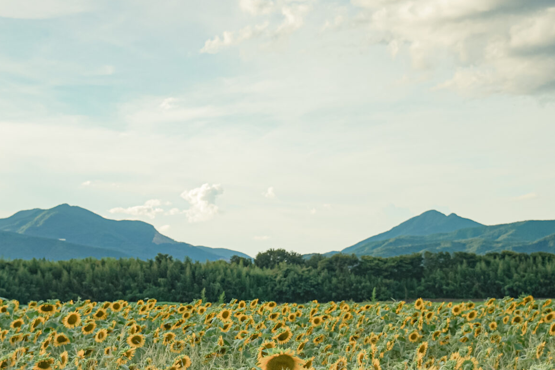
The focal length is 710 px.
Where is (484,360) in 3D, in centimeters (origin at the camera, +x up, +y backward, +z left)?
(-218, -882, -256)

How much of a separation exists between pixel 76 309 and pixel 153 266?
426 inches

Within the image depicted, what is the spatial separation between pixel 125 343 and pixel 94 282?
39.0ft

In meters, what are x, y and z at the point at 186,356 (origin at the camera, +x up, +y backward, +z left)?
(-1.82, -7.50, 0.97)

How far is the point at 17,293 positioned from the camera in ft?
65.0

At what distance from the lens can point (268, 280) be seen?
21723 millimetres

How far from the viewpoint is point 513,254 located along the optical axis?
25.1 m

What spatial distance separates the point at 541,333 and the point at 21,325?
7.47 meters

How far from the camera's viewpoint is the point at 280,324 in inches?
416

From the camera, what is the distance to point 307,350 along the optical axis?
978cm

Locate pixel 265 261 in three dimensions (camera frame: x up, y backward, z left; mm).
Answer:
(-2775, -25615, 434)

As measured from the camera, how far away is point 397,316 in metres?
11.4

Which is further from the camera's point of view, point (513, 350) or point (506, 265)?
point (506, 265)

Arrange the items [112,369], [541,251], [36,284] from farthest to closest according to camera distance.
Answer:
[541,251] → [36,284] → [112,369]

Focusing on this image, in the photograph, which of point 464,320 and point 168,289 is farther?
point 168,289

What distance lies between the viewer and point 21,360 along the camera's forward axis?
26.2ft

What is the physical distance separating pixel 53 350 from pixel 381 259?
16.5 meters

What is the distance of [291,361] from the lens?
3.20 metres

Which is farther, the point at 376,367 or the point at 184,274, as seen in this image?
the point at 184,274

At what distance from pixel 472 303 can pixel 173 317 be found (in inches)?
203

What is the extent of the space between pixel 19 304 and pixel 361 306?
7008mm

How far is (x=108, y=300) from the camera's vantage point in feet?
67.2

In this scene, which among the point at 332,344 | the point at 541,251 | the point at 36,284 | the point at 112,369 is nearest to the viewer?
the point at 112,369
